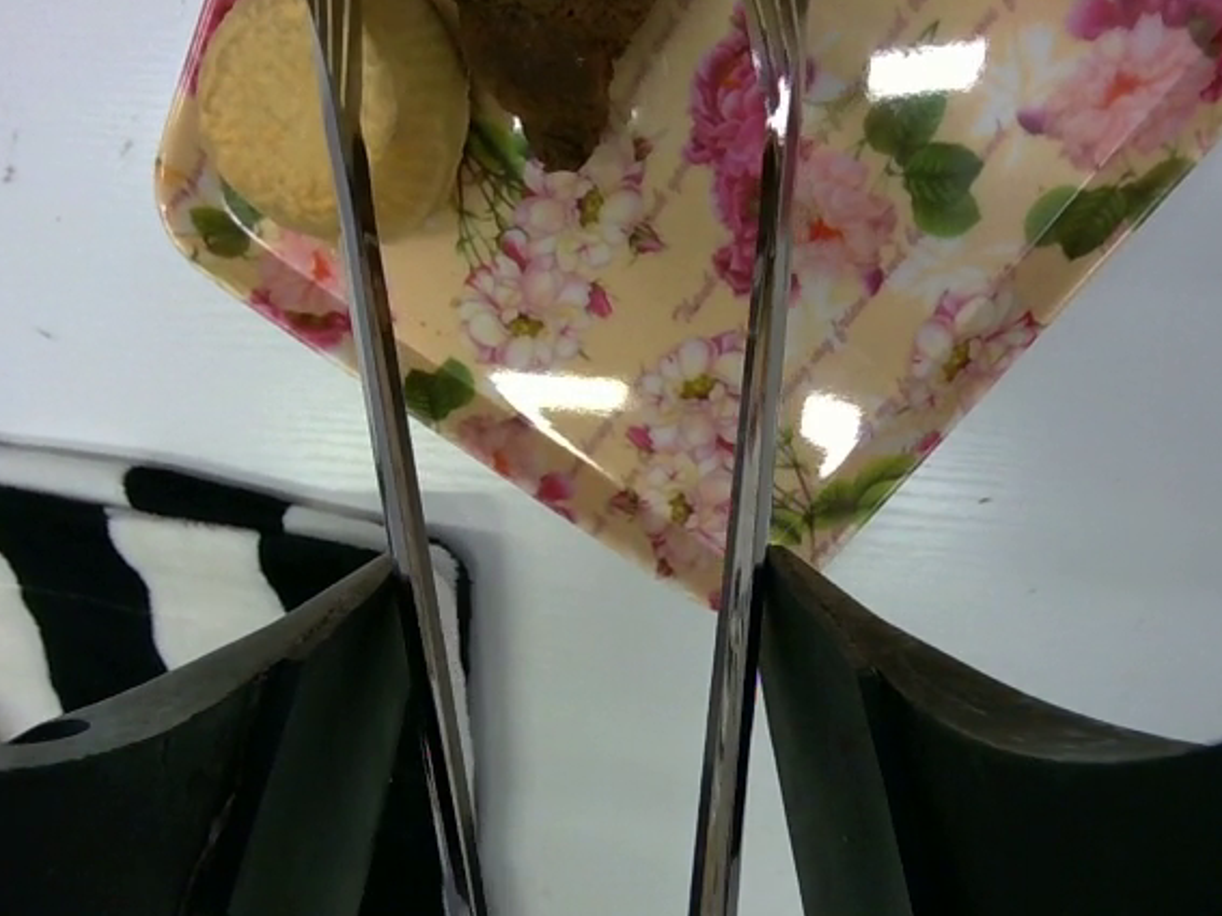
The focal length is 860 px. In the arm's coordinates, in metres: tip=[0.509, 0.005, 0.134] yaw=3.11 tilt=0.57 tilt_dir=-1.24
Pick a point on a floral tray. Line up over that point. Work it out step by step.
Floral tray: at (1007, 106)
Where the gripper would land: (674, 407)
Error right in the image ≈ 0.076 m
Error up in the image ≈ 0.075 m
Image right, in the arm's axes = (cos(yaw), sin(yaw)) = (cos(3.11), sin(3.11)) = (-1.000, 0.032)
Image up, in the arm's axes = (-sin(yaw), cos(yaw)) = (-0.032, -1.000)
Move = error right × image right + error up × image up = 0.076 × (-1.000, 0.032) + 0.075 × (-0.032, -1.000) = (-0.078, -0.073) m
Goal = tip + move = (0.509, 0.005) + (-0.078, -0.073) = (0.431, -0.068) m
Distance to move = √((-0.078)² + (-0.073)²) = 0.107 m
Lined up to begin with (within 0.02 m)? 0.107 ≥ 0.02, so no
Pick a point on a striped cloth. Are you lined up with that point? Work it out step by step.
Striped cloth: at (78, 574)
Where the gripper would land: (674, 407)
Error right in the image ≈ -0.215 m
Error up in the image ≈ -0.074 m
Image right, in the arm's axes = (cos(yaw), sin(yaw)) = (cos(3.11), sin(3.11)) = (-1.000, 0.032)
Image up, in the arm's axes = (-sin(yaw), cos(yaw)) = (-0.032, -1.000)
Move = error right × image right + error up × image up = -0.215 × (-1.000, 0.032) + (-0.074) × (-0.032, -1.000) = (0.217, 0.067) m
Goal = tip + move = (0.509, 0.005) + (0.217, 0.067) = (0.726, 0.072) m
Distance to move = √(0.217² + 0.067²) = 0.227 m
Lined up (within 0.02 m)? 0.227 ≥ 0.02, so no
